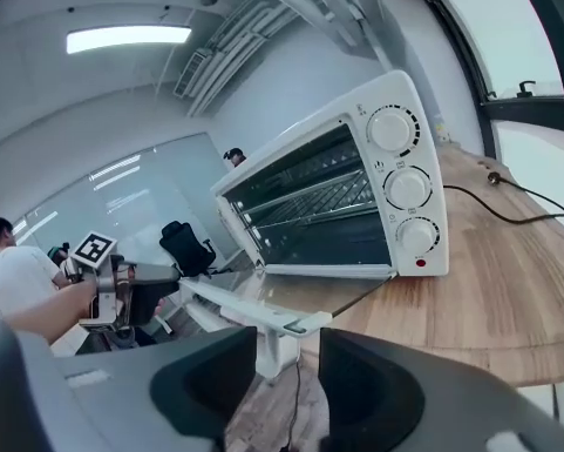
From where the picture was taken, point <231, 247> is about 3.116m away.
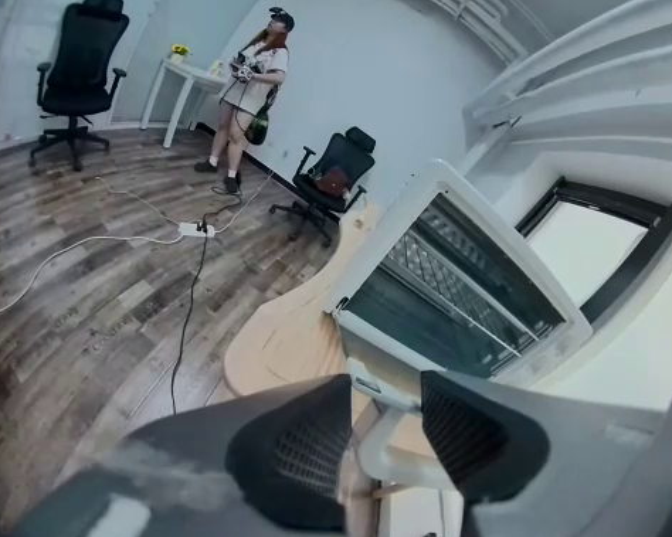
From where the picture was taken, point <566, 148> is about 0.700m away.
